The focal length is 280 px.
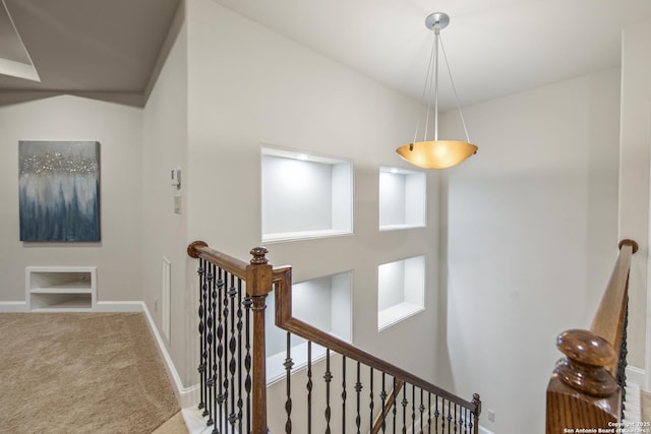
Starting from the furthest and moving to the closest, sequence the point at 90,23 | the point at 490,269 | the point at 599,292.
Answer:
the point at 490,269 → the point at 599,292 → the point at 90,23

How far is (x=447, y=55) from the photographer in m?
2.70

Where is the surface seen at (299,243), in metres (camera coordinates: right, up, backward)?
(-0.23, -0.23, -2.52)

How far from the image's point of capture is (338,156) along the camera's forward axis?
113 inches

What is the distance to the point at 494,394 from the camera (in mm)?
3740

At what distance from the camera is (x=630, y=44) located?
7.38ft

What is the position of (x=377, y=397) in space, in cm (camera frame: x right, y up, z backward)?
(61, -210, -330)

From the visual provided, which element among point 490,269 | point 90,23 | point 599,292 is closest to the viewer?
point 90,23

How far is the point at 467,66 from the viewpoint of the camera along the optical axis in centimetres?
289

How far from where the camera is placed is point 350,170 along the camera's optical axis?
120 inches

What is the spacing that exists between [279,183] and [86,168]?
8.17ft

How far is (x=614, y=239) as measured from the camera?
2912mm

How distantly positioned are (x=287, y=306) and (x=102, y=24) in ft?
8.58

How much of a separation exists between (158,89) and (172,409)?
2657 mm

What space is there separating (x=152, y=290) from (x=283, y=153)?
1981 mm

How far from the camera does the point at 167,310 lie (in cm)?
224

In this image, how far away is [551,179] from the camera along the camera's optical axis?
3.31 m

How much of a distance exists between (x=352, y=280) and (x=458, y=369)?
246 cm

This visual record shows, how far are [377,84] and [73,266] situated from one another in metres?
4.26

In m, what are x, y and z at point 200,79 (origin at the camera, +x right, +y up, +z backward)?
(-0.83, 0.91, -1.89)

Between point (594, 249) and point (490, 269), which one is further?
point (490, 269)

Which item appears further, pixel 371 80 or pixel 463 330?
pixel 463 330

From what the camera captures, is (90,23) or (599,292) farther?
(599,292)
